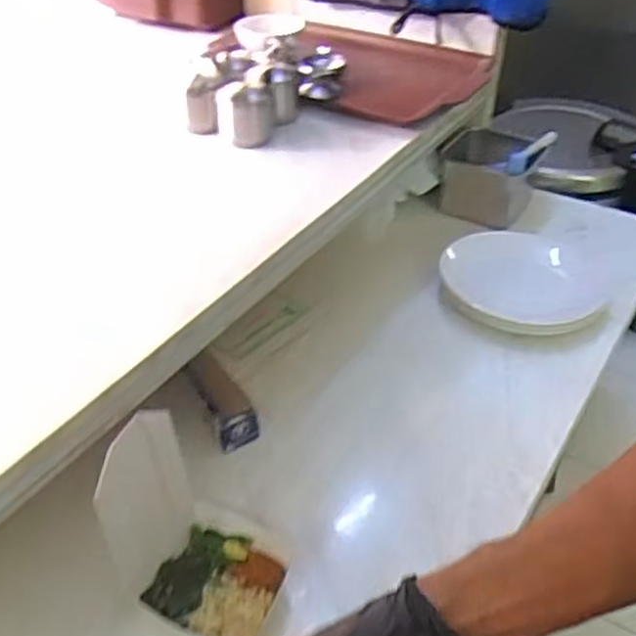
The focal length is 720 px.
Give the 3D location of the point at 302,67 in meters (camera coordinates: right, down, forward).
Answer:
(-0.026, -0.412, 1.199)

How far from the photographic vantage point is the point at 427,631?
1.220 feet

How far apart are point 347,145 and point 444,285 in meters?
0.245

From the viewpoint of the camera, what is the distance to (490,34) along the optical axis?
125.6cm

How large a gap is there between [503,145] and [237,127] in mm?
532

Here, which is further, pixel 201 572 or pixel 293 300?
pixel 293 300

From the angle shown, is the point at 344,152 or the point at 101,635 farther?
the point at 344,152

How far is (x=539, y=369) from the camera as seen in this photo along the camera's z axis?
3.522ft

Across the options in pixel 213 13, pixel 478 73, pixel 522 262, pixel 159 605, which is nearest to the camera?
pixel 159 605

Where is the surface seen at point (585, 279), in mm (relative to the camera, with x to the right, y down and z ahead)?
(412, -59, 1143)

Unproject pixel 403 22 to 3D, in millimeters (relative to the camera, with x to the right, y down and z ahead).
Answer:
(150, -519, 1296)

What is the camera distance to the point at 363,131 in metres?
1.069

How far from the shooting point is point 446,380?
1.074 metres

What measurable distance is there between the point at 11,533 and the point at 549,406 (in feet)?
2.391

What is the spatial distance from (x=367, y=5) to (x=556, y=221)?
51.9cm

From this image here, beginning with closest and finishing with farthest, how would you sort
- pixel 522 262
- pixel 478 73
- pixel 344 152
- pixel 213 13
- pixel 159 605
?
1. pixel 159 605
2. pixel 344 152
3. pixel 522 262
4. pixel 478 73
5. pixel 213 13

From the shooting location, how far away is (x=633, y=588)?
0.379 metres

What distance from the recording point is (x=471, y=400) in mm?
1058

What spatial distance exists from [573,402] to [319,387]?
1.193ft

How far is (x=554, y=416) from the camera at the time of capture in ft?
3.397

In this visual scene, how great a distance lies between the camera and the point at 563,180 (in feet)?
4.606

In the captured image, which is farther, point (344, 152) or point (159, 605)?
point (344, 152)

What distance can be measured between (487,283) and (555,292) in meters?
0.105
